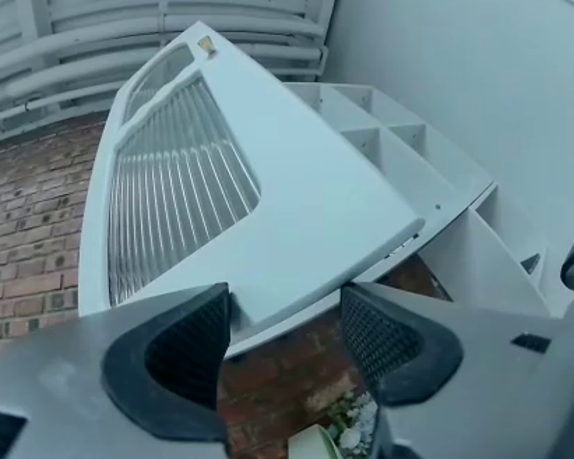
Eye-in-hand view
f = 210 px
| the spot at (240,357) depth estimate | 0.443 m |
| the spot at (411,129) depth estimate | 0.644 m |
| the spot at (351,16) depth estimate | 0.837 m |
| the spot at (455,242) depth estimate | 0.466 m |
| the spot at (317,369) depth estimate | 0.454 m |
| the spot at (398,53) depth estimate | 0.758 m |
